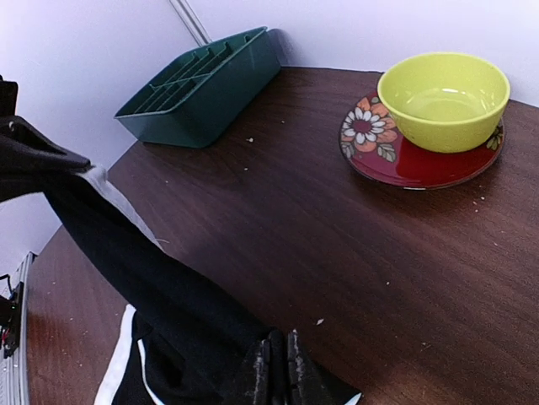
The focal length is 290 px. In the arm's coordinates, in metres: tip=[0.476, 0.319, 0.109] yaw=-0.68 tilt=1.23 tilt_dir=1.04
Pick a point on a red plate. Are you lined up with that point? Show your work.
Red plate: at (375, 148)
Going straight down, the gripper lands at: (338, 381)
Error right in the image ≈ 0.069 m
Error up in the image ≈ 0.185 m
Image right, in the arm's axes = (cos(yaw), sin(yaw)) = (cos(-0.68), sin(-0.68)) = (0.778, -0.629)
Image up, in the arm's axes = (-sin(yaw), cos(yaw)) = (0.629, 0.778)
Move = error right × image right + error up × image up = 0.069 × (0.778, -0.629) + 0.185 × (0.629, 0.778) = (0.170, 0.101) m
Goal = tip + move = (0.476, 0.319) + (0.170, 0.101) = (0.646, 0.420) m
Distance to move = √(0.170² + 0.101²) = 0.198 m
Lined up (within 0.02 m)? 0.198 ≥ 0.02, so no
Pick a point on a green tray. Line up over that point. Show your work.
Green tray: at (189, 103)
Going straight down, the gripper lands at: (338, 381)
Error right in the image ≈ -0.121 m
Error up in the image ≈ 0.310 m
Image right, in the arm's axes = (cos(yaw), sin(yaw)) = (cos(-0.68), sin(-0.68)) = (0.778, -0.629)
Image up, in the arm's axes = (-sin(yaw), cos(yaw)) = (0.629, 0.778)
Move = error right × image right + error up × image up = -0.121 × (0.778, -0.629) + 0.310 × (0.629, 0.778) = (0.101, 0.317) m
Goal = tip + move = (0.476, 0.319) + (0.101, 0.317) = (0.577, 0.636) m
Distance to move = √(0.101² + 0.317²) = 0.333 m
Lined up already (within 0.02 m)? 0.333 ≥ 0.02, so no
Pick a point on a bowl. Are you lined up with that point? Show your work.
Bowl: at (446, 99)
Going straight down, the gripper lands at: (338, 381)
Error right in the image ≈ 0.153 m
Error up in the image ≈ 0.199 m
Image right, in the arm's axes = (cos(yaw), sin(yaw)) = (cos(-0.68), sin(-0.68)) = (0.778, -0.629)
Image up, in the arm's axes = (-sin(yaw), cos(yaw)) = (0.629, 0.778)
Move = error right × image right + error up × image up = 0.153 × (0.778, -0.629) + 0.199 × (0.629, 0.778) = (0.244, 0.059) m
Goal = tip + move = (0.476, 0.319) + (0.244, 0.059) = (0.720, 0.378) m
Distance to move = √(0.244² + 0.059²) = 0.251 m
Lined up (within 0.02 m)? 0.251 ≥ 0.02, so no
